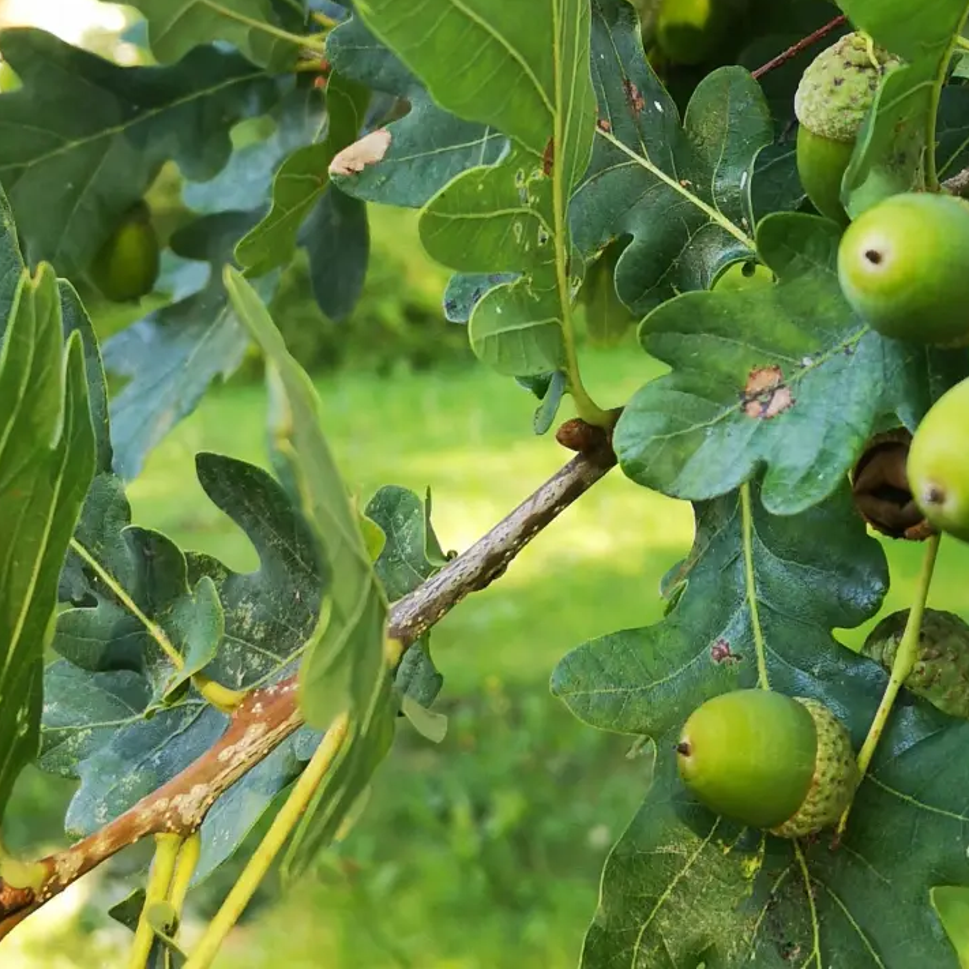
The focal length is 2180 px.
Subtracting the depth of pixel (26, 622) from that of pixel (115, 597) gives 6.0 cm.
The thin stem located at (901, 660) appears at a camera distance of 25.5 cm.
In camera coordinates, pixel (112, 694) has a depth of 28.5 cm.
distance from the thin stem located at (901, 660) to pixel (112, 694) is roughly 10.6 cm
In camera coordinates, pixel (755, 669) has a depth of 27.3 cm.
